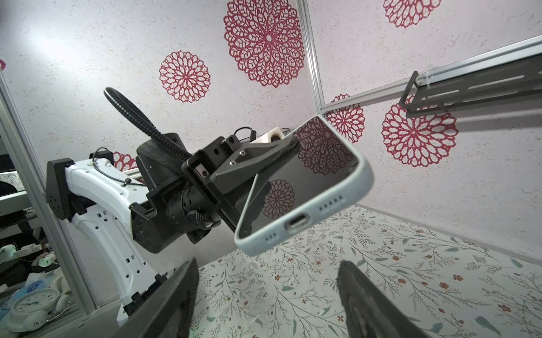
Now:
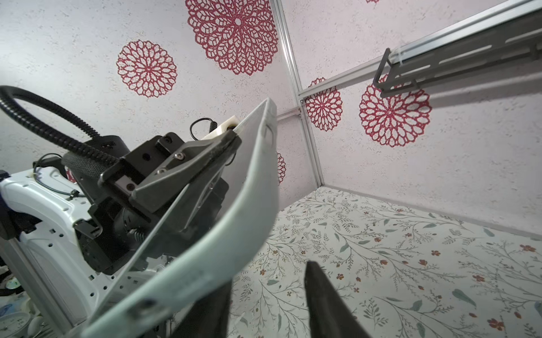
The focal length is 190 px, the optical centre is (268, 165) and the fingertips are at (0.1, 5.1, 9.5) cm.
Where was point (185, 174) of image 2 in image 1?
[256, 166]
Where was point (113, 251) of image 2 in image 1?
[164, 231]
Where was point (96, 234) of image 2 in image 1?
[149, 215]
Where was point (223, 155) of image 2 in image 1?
[288, 154]
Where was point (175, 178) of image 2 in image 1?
[248, 168]
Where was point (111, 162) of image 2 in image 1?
[183, 154]
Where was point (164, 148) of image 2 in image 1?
[229, 146]
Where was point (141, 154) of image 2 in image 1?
[213, 149]
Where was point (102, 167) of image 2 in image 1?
[171, 158]
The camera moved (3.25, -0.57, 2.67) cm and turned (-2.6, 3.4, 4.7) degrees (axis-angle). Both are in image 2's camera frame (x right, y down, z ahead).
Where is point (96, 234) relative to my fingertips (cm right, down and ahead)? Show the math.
In image 1: (149, 215)
Lens distortion: small
Without the rotation = (149, 215) rotated by (2.6, -3.4, -4.7) degrees = (139, 218)
Parallax in x = 139 − 96 = 43 px
Pixels from centre = 139 − 268 = -129 px
Depth = (focal length × move right − pixels from centre × move ahead) / parallax = (190 × 3.25 − (-129) × 2.67) / 43 = (617.5 − (-344.43)) / 43 = 961.93 / 43 = 22.4 cm
Right of the camera ≈ -20.5 cm
Down from the camera ≈ 7.6 cm
Offset = (right, down, depth) − fingertips = (-20.5, 7.6, 22.4) − (0.1, 5.1, 9.5) = (-20.6, 2.5, 12.9) cm
Between the fingers? no
